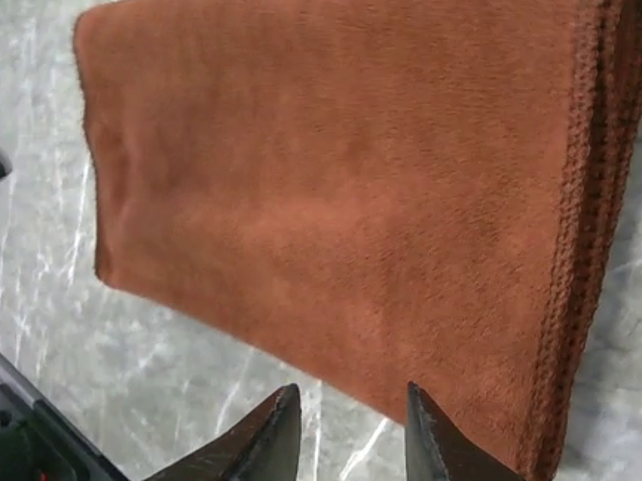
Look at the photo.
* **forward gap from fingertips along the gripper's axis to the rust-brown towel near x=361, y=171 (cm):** 9
